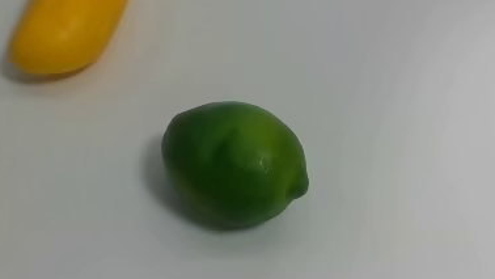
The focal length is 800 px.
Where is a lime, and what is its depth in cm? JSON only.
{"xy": [236, 164], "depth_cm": 41.6}
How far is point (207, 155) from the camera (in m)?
0.424
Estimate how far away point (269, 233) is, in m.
0.462
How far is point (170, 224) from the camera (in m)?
0.464
